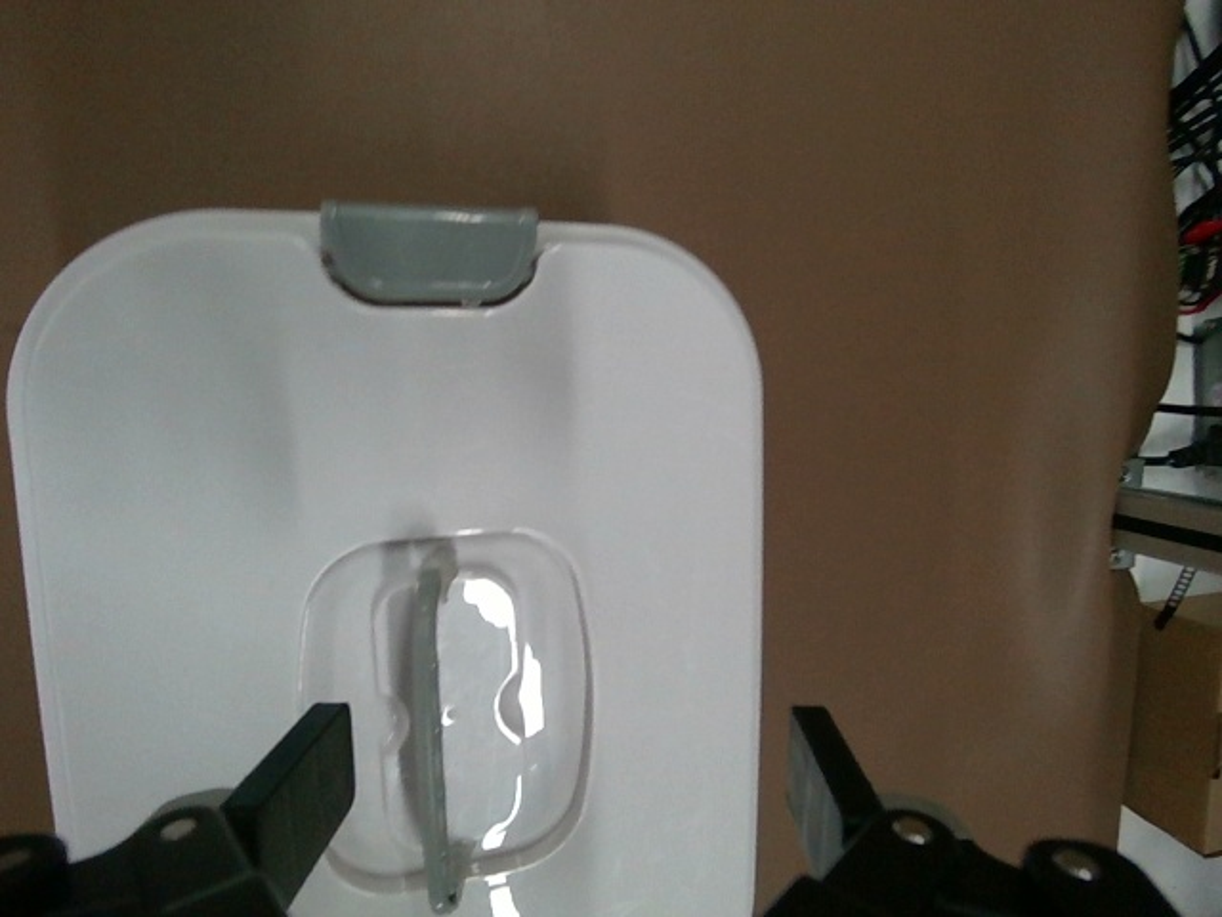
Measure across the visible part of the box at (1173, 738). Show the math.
Actual size ≈ 16.6 cm
Edge pixels: (1173, 619), (1173, 835)
Size in the image = 835 − 619 = 216 px
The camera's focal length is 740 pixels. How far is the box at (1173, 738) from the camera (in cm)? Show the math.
Distance from the camera = focal length × actual size / size in the image = 740 × 16.6 / 216 = 56.9 cm
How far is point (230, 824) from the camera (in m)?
0.112
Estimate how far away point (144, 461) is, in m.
0.220
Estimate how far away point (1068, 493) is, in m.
0.505
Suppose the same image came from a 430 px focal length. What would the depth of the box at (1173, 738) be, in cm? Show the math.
Distance from the camera = focal length × actual size / size in the image = 430 × 16.6 / 216 = 33.0 cm
